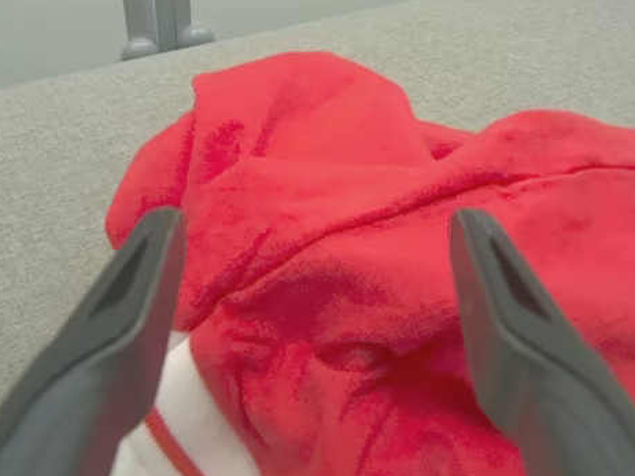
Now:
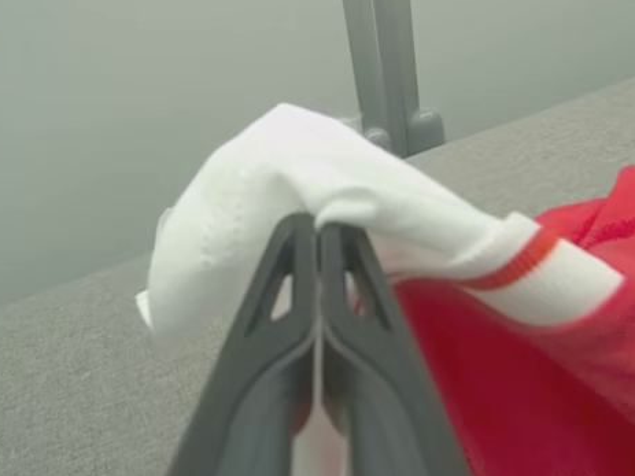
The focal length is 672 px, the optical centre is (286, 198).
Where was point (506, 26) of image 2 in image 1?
out of view
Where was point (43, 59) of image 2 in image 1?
out of view
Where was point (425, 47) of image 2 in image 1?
out of view
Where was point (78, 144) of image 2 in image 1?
out of view
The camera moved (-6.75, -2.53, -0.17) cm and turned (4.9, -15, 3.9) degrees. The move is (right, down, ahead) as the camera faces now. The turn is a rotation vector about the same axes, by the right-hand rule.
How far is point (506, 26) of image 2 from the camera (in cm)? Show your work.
In image 1: out of view, so can't triangulate
Estimated depth ≈ 73.4 cm
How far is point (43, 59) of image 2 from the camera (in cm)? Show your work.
In image 1: out of view, so can't triangulate
Estimated depth ≈ 58.2 cm
